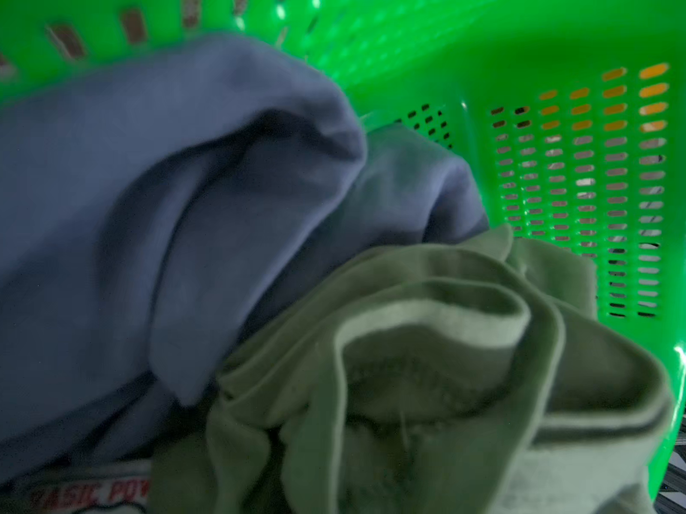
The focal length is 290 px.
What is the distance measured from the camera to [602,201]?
0.160 meters

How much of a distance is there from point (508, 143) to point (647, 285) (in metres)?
0.105

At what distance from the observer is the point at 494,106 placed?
0.167 metres

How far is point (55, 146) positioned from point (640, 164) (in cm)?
21.6

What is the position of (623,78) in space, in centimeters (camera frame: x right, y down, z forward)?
(12.4, -7.4, 13.3)

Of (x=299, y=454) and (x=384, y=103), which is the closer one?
(x=299, y=454)

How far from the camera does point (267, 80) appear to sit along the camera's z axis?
0.062 metres

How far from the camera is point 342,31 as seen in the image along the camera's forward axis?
81 millimetres

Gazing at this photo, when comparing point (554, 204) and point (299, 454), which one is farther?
point (554, 204)

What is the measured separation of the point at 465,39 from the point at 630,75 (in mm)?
71

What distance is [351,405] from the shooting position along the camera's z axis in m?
0.076

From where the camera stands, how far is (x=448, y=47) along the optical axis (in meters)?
0.147

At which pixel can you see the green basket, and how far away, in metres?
[545, 54], 0.142 metres

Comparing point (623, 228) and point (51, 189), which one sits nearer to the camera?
point (51, 189)

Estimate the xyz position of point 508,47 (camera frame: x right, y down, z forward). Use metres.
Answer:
(0.081, -0.096, 0.145)

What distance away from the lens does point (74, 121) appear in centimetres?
4.9

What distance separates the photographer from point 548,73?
0.481ft

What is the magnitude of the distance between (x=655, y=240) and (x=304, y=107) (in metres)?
0.191
